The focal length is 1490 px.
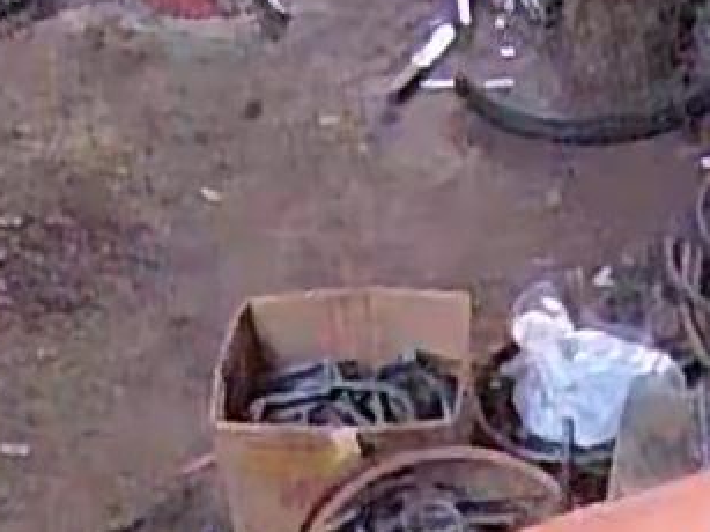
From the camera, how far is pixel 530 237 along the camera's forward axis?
252.9cm

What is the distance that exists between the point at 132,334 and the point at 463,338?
46.5 cm

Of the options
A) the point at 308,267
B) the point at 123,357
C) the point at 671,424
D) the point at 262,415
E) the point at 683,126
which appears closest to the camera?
the point at 671,424

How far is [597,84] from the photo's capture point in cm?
261.2

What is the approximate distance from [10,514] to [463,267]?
94.7cm

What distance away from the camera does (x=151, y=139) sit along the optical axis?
260.5 centimetres

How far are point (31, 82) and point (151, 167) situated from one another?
0.403m

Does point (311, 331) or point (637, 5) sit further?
point (637, 5)

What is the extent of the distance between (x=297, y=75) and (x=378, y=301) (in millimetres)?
1009

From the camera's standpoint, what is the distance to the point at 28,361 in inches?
85.54

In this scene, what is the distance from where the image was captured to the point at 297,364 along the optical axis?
1776 mm

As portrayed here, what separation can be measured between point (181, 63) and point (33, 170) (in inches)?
15.95

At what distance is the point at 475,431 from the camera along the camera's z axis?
5.729ft

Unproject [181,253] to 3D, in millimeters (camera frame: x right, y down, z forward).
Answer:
(-274, -20, 2352)

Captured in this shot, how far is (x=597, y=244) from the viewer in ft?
8.245

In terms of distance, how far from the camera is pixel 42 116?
2.718 metres

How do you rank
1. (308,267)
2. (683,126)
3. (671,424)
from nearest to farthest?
(671,424), (308,267), (683,126)

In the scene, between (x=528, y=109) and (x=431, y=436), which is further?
(x=528, y=109)

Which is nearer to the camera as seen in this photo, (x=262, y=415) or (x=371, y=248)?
(x=262, y=415)

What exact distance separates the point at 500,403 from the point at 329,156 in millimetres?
776

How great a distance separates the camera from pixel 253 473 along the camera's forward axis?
1.730 metres

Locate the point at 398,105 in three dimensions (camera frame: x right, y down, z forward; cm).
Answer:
(7.8, -29.1, 271.7)

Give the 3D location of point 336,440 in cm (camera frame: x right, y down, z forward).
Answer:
(-2.2, 19.9, 171.5)
